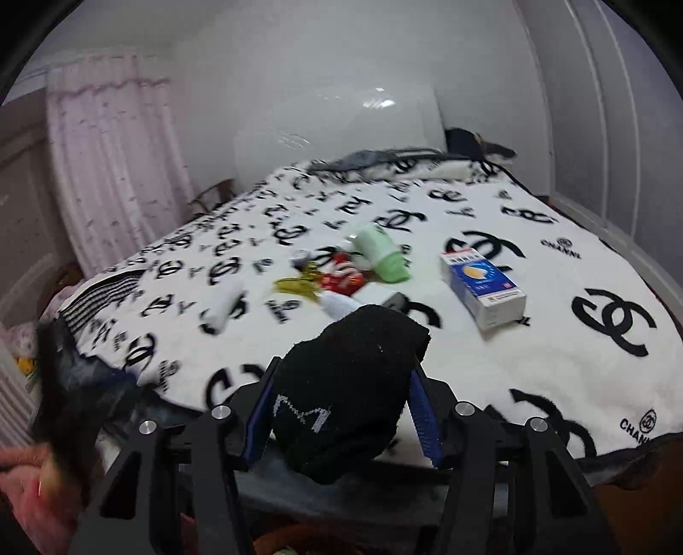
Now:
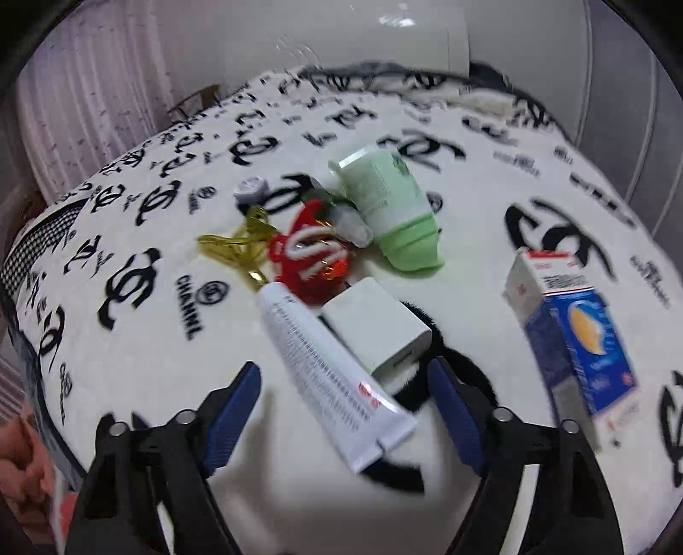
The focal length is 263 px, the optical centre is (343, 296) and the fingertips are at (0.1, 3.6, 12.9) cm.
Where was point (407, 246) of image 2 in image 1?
[388, 268]
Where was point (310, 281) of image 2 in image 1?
[346, 288]
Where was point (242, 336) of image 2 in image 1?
[314, 318]
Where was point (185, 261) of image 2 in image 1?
[267, 295]
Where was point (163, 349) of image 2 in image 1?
[265, 330]
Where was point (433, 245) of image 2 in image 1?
[401, 266]
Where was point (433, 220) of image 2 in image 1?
[401, 254]
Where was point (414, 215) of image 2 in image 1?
[389, 252]
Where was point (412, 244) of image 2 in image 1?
[390, 266]
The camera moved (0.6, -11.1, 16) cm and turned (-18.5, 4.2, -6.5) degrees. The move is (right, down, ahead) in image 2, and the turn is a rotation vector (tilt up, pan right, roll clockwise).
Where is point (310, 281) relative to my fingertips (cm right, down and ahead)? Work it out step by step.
Same point in image 1: (346, 288)
Lens distortion: small
Corrected for the turn = (346, 288) rotated by (18.5, -4.2, 6.5) degrees = (332, 198)
Shift in y = 198 − 281 = -83 px
Pixels from centre = 198 − 296 = -98 px
Depth = (focal length × move down − pixels from centre × move ahead) ÷ shift = (263 × (-11.1) − (-98) × 16) ÷ (-83) = (-2919.3 − (-1568)) ÷ (-83) = -1351.3 ÷ (-83) = 16.3 cm
Right of the camera = (x − centre x) × depth ÷ focal length = (310 − 343) × 16.3 ÷ 263 = -2.0 cm
Down from the camera = (y − centre y) × depth ÷ focal length = (281 − 296) × 16.3 ÷ 263 = -0.9 cm
From the fingertips = (right, down, depth) − fingertips = (-2.0, -0.9, 16.3) − (0.1, 3.6, 12.9) = (-2.1, -4.5, 3.4) cm
Between the fingers? no
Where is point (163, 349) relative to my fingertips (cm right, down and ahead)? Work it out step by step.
Same point in image 1: (265, 330)
Lens distortion: too large to triangulate
Depth by eye ≈ 15.5 cm
Right of the camera ≈ -13.0 cm
Down from the camera ≈ 3.8 cm
From the fingertips = (right, down, depth) − fingertips = (-13.0, 3.8, 15.5) − (0.1, 3.6, 12.9) = (-13.1, 0.2, 2.6) cm
Between the fingers? no
